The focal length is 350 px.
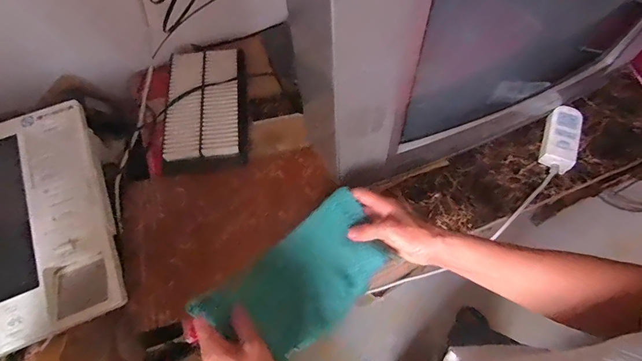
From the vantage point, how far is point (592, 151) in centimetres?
69.1

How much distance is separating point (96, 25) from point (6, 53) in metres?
0.17

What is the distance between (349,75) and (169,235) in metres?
0.43

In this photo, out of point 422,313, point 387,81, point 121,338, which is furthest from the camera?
point 422,313

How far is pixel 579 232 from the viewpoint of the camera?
1547 mm

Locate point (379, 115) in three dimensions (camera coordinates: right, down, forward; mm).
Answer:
(75, -83, 451)

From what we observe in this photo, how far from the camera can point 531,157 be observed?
652 mm

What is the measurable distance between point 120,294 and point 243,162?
287 millimetres

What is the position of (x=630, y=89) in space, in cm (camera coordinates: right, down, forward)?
(61.6, -18.1, 69.9)

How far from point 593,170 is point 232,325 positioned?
2.208 feet

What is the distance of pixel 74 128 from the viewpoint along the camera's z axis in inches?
23.71

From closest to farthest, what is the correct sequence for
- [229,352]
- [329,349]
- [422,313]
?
1. [229,352]
2. [422,313]
3. [329,349]

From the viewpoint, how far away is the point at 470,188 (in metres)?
0.62

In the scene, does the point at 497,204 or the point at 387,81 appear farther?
the point at 497,204

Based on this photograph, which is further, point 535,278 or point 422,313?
point 422,313

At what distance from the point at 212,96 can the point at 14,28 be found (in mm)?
341

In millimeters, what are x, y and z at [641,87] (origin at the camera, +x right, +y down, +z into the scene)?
(635, -185, 696)

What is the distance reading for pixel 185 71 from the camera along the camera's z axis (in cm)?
73.3

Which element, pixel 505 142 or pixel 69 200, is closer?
pixel 69 200

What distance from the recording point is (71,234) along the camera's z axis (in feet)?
1.82

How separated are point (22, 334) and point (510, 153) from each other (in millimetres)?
839

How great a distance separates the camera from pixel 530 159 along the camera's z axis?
650 millimetres

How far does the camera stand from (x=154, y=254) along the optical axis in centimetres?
59.1
